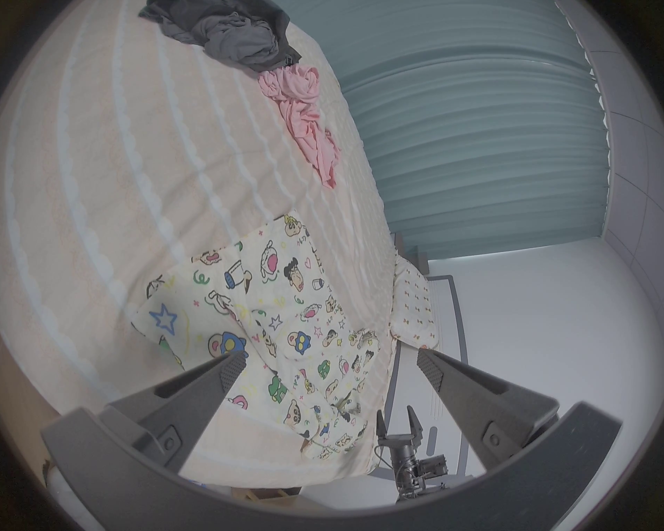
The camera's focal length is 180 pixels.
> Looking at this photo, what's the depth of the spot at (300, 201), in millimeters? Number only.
372
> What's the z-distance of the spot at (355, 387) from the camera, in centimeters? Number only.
47.4
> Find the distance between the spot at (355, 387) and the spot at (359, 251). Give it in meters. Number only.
0.455
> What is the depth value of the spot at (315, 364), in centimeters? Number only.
34.6
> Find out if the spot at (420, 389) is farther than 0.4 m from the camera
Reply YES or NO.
YES
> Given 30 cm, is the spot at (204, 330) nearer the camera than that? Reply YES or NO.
YES
